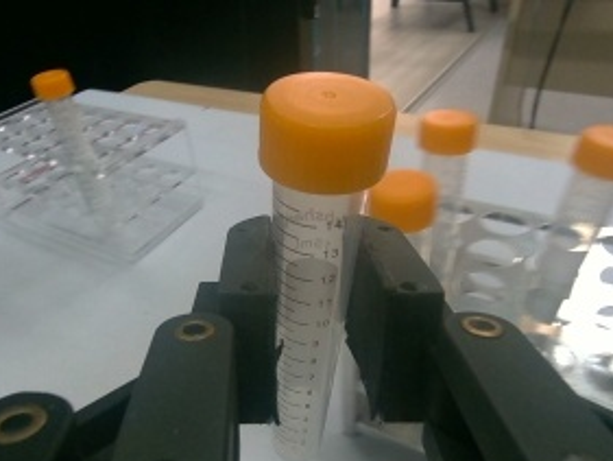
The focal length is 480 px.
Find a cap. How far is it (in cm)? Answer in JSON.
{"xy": [448, 127], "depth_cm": 17.1}
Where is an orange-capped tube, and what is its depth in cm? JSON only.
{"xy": [326, 110], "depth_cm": 6.2}
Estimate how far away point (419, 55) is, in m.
2.774
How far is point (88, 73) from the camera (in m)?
1.094
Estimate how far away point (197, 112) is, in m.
0.534
